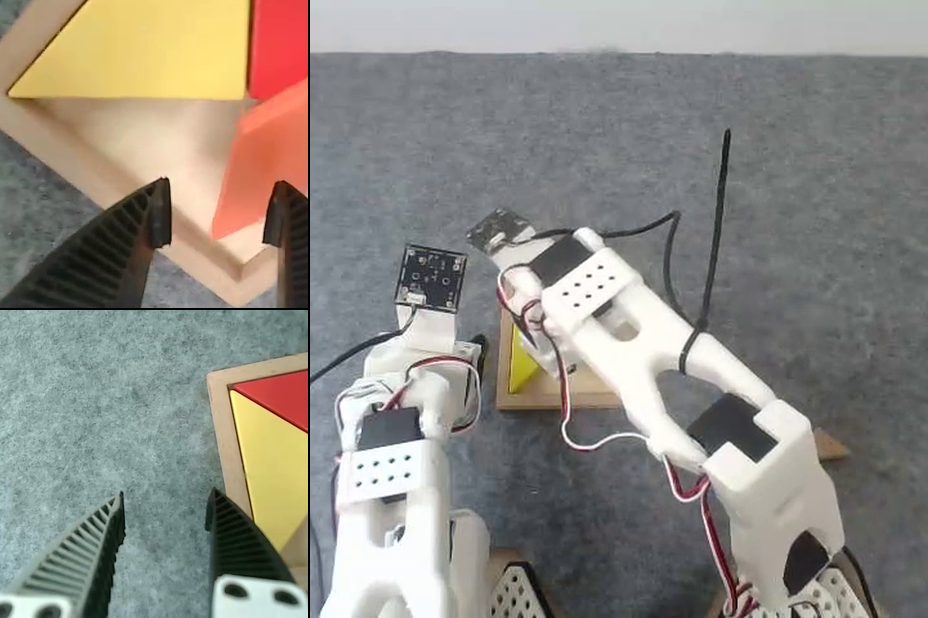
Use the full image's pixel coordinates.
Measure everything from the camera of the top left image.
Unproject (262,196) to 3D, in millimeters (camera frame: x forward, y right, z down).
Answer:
(137, 35, 14)

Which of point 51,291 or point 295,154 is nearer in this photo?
point 51,291

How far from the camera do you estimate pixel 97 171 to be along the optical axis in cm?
14.2

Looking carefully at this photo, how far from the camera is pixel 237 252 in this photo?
15.7 centimetres

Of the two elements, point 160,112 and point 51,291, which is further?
point 160,112

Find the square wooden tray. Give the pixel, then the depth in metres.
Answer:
[65,153], 0.139 metres

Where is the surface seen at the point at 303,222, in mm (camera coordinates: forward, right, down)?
(101, 36, 17)

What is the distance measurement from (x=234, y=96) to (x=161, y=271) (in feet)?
0.261

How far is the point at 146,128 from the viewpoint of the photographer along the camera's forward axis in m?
0.138

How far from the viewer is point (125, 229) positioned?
105 millimetres

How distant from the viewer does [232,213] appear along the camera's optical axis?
14.1 cm

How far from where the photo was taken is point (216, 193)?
14.7cm

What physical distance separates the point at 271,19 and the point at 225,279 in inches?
3.70

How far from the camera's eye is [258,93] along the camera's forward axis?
0.394ft

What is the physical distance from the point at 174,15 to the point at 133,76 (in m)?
0.021

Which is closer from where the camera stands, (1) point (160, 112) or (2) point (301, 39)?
(2) point (301, 39)

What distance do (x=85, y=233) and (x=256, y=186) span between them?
57mm

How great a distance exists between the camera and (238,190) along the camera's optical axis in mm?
133
